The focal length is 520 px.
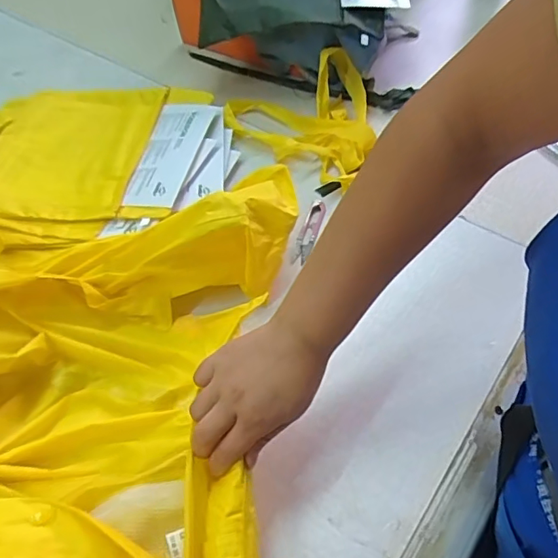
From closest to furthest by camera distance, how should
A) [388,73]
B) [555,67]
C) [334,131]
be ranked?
[555,67]
[334,131]
[388,73]

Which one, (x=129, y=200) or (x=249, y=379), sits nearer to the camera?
(x=249, y=379)

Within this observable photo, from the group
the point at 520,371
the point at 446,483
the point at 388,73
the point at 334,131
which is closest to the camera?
the point at 446,483

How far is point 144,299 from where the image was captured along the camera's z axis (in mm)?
568

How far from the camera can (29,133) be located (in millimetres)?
788

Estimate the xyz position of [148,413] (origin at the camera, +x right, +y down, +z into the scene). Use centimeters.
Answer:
(-12.2, 12.7, 49.2)

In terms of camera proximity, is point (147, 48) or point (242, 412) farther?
point (147, 48)

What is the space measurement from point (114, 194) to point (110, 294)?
183mm

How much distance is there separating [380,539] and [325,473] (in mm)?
74

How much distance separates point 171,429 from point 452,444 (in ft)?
0.876

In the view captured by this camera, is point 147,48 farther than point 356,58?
Yes

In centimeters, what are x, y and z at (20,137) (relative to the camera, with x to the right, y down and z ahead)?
(-37.7, -20.6, 78.5)

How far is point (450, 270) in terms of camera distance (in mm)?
623

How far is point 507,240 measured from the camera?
0.665 meters

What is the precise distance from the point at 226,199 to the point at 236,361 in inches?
7.89

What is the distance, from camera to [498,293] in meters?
0.603

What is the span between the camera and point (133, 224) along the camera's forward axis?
2.161 feet

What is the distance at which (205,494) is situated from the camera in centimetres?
42.3

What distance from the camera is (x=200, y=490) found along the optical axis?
424 mm

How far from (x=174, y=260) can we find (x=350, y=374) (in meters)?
0.222

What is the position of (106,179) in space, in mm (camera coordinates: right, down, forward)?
(-233, -135, 720)

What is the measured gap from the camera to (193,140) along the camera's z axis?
0.741m

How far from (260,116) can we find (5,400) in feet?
1.748
